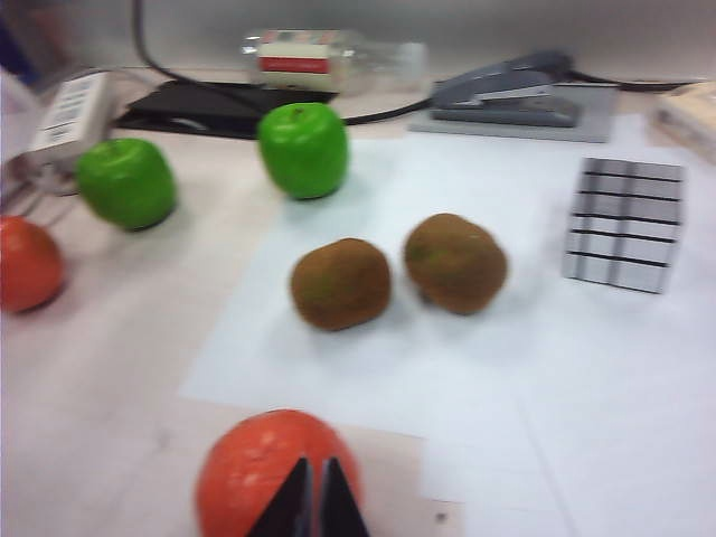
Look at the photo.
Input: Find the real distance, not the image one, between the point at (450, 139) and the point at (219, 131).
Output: About 258 millimetres.
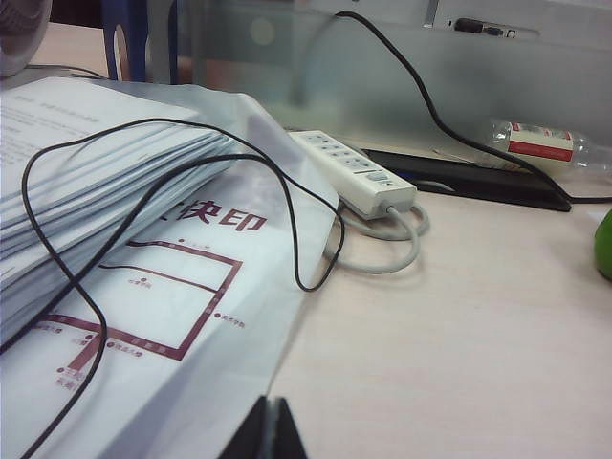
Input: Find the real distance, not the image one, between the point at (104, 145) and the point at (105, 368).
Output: About 188 millimetres.
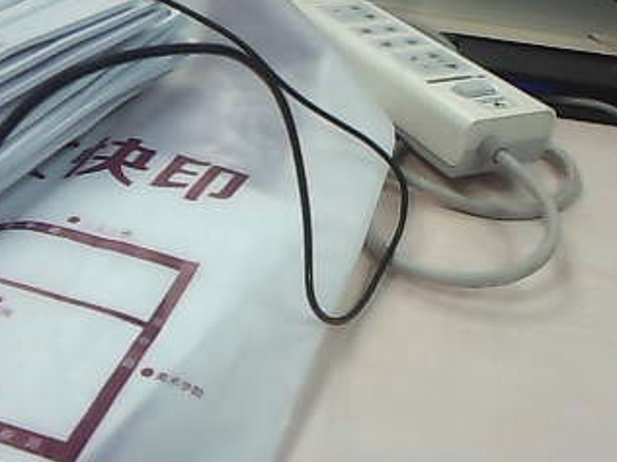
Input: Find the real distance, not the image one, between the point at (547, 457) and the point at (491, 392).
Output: About 33 millimetres.
